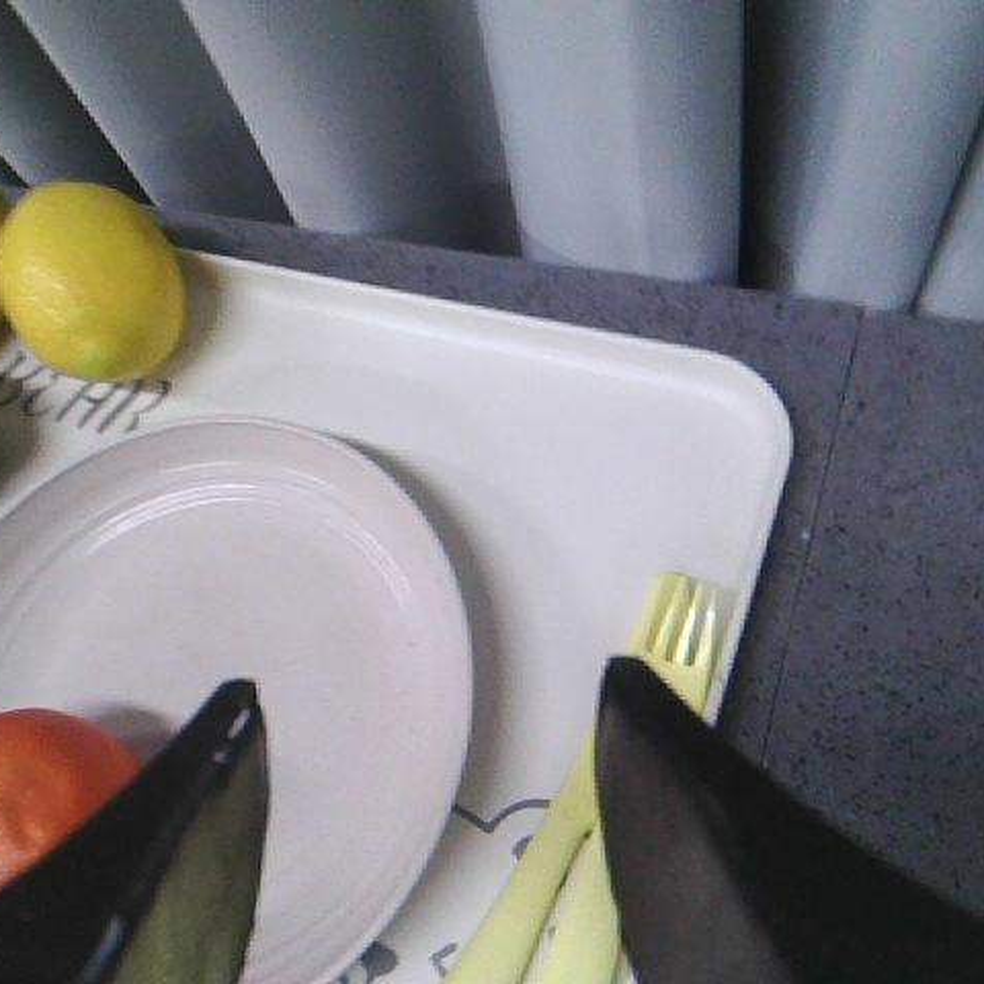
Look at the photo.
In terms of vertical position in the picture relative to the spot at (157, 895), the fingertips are further up.
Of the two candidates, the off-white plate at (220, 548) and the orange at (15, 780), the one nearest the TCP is the orange.
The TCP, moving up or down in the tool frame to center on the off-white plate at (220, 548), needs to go 3.2 in down.
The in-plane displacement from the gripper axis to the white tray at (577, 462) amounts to 1.9 in right and 1.8 in down.
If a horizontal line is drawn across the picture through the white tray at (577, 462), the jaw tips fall below it.
